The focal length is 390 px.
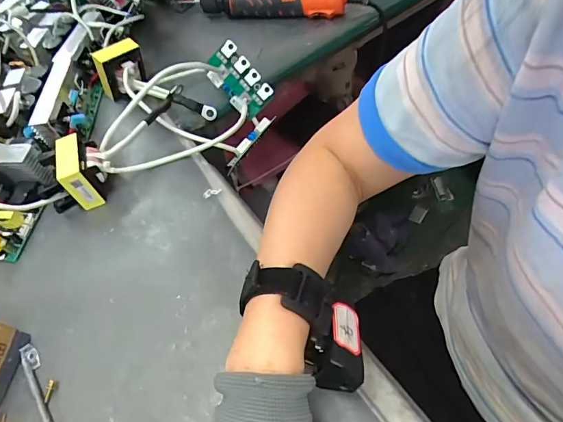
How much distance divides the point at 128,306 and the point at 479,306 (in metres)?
0.330

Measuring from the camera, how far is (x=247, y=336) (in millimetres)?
242

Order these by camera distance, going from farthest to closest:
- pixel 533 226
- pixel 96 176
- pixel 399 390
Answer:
1. pixel 96 176
2. pixel 399 390
3. pixel 533 226

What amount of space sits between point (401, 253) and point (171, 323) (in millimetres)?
918

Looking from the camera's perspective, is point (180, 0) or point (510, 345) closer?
point (510, 345)

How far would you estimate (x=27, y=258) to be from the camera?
15.94 inches

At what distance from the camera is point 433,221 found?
1136 millimetres

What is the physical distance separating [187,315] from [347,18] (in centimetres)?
49.0

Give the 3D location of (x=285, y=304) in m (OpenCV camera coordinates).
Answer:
(0.002, 0.060, 0.249)

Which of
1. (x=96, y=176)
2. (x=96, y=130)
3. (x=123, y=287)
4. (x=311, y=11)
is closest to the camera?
(x=123, y=287)

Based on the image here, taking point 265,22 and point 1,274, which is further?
point 265,22

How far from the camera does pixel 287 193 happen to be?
0.330 meters

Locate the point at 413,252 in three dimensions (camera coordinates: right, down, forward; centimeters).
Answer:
(37.9, 12.1, 114.9)

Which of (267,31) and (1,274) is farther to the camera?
(267,31)

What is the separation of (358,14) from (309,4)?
2.96 inches

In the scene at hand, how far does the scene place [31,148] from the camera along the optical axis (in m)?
0.425

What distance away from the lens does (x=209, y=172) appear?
1.460 ft

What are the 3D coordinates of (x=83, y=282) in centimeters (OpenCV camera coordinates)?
(-19.9, 7.1, 37.9)

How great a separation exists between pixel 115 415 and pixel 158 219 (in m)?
0.190

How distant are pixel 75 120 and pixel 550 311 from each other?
48.6 cm

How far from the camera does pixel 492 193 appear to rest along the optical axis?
0.303 m

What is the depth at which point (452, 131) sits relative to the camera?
26.4cm

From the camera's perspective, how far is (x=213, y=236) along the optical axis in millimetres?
398
